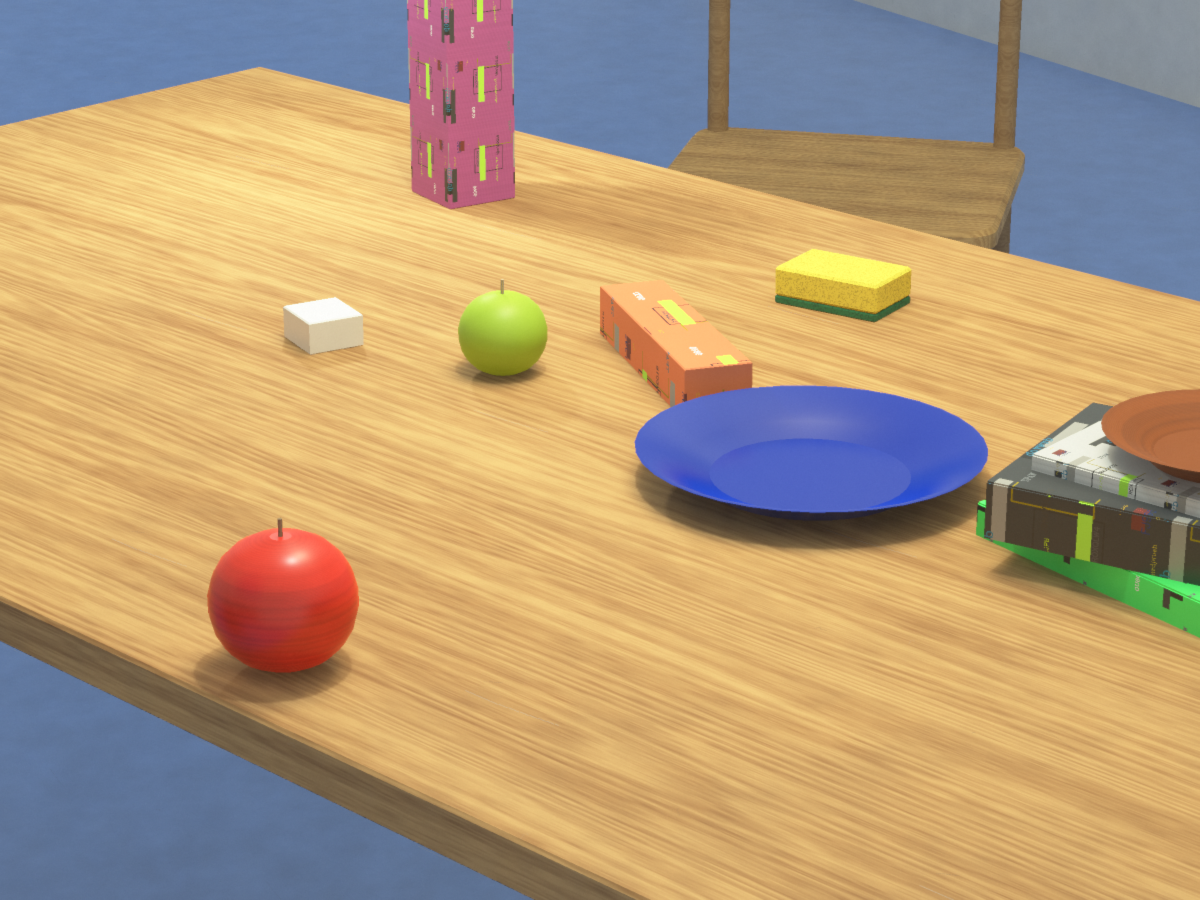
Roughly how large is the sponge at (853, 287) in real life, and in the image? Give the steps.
Physical size ≈ 9.9 cm
Edge pixels: (776, 272), (909, 298)
Size in the image = √((909 − 776)² + (298 − 272)²) = 136 px
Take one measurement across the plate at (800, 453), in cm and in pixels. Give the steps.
Physical size ≈ 21.9 cm
Edge pixels: (636, 453), (987, 453)
Size in the image = 987 − 636 = 351 px
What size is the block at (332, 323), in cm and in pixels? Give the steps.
Physical size ≈ 5.9 cm
Edge pixels: (284, 332), (362, 319)
Size in the image = √((362 − 284)² + (332 − 319)²) = 79 px
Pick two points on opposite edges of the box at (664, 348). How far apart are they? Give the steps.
Physical size ≈ 5.9 cm
Edge pixels: (641, 374), (697, 313)
Size in the image = √((697 − 641)² + (374 − 313)²) = 83 px
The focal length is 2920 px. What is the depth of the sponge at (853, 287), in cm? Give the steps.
Distance from the camera = focal length × physical size / size in the image = 2920 × 9.9 / 136 = 212.6 cm
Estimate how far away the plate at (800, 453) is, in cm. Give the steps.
Distance from the camera = focal length × physical size / size in the image = 2920 × 21.9 / 351 = 182.2 cm
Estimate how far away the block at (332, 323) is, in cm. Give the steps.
Distance from the camera = focal length × physical size / size in the image = 2920 × 5.9 / 79 = 218.1 cm
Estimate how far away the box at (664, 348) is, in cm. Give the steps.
Distance from the camera = focal length × physical size / size in the image = 2920 × 5.9 / 83 = 207.6 cm
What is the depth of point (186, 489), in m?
1.83
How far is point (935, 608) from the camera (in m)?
1.66
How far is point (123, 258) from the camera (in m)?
2.28
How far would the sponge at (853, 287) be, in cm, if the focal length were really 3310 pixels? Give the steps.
Distance from the camera = focal length × physical size / size in the image = 3310 × 9.9 / 136 = 240.9 cm
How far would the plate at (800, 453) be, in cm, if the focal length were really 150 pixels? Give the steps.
Distance from the camera = focal length × physical size / size in the image = 150 × 21.9 / 351 = 9.4 cm
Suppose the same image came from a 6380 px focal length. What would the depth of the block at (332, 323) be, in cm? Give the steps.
Distance from the camera = focal length × physical size / size in the image = 6380 × 5.9 / 79 = 476.5 cm
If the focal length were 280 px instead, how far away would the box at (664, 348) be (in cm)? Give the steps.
Distance from the camera = focal length × physical size / size in the image = 280 × 5.9 / 83 = 19.9 cm
